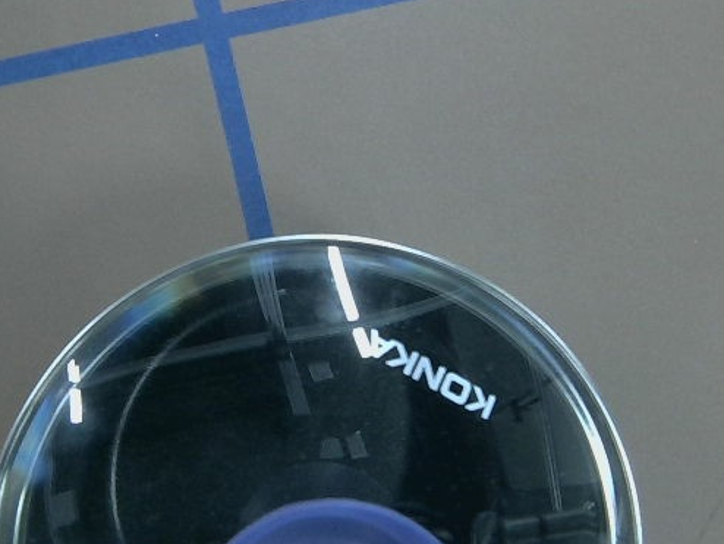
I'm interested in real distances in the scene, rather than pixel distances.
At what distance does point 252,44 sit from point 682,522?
261mm

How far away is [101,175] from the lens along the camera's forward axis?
0.261m

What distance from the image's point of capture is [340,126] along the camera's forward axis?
10.75 inches

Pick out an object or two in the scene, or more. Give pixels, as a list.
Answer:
- round clear glass lid [466,389]

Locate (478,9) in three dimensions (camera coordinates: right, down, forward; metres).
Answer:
(0.046, -0.105, 0.282)

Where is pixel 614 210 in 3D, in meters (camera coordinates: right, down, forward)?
(0.103, -0.025, 0.286)

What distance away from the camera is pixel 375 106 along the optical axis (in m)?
0.275

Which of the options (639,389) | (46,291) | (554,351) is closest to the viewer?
(554,351)

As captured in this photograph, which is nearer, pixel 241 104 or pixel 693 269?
pixel 241 104

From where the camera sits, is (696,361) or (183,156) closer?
(183,156)

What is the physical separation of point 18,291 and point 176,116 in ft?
0.300

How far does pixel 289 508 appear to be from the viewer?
0.129 m

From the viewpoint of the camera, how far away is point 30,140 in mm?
258

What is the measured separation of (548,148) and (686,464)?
0.464 feet

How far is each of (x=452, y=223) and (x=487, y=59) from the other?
6.8cm

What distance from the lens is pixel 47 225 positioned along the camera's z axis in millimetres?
257

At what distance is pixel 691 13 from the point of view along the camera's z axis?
0.961 ft

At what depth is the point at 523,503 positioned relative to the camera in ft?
0.722
